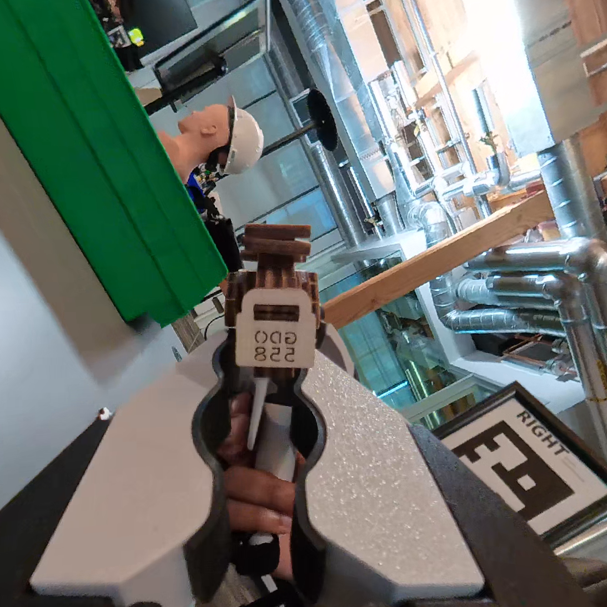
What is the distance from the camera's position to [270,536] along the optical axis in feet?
0.792

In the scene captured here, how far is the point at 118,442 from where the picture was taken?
8.2 centimetres

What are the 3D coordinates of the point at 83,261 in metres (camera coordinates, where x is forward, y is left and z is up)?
(0.370, 0.185, 0.030)

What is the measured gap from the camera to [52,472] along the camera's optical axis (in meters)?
0.074

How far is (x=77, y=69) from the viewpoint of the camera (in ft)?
1.189

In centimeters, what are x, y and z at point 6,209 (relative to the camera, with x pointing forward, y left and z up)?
(27.1, 18.1, 5.3)

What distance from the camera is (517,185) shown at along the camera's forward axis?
3.218 metres

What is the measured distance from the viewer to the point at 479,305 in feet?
14.424

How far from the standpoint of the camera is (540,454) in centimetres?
72.5

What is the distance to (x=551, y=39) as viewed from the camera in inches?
100.02

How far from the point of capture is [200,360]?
4.38 inches
